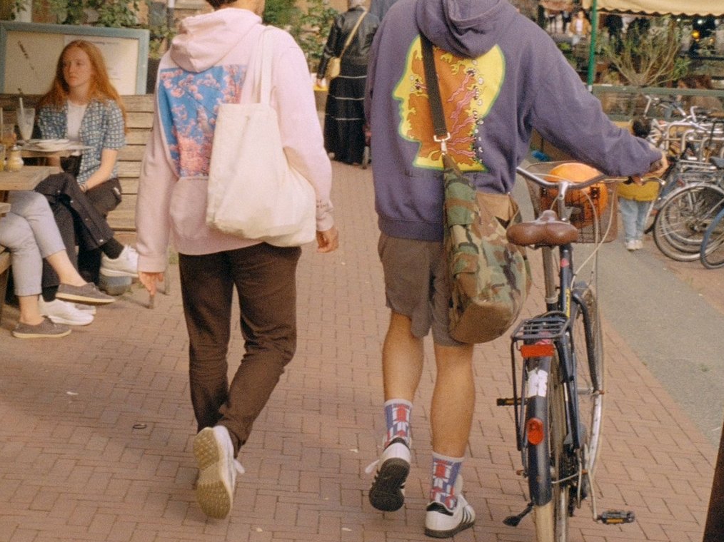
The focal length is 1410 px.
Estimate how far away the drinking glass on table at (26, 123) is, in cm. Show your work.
Edge pixels: (22, 102), (22, 140)
True span: about 20.8 cm
Span in the image = 140 - 102 = 38 px
Distance from the camera = focal length * true span / span in the image = 1410 * 20.8 / 38 = 771.8 cm
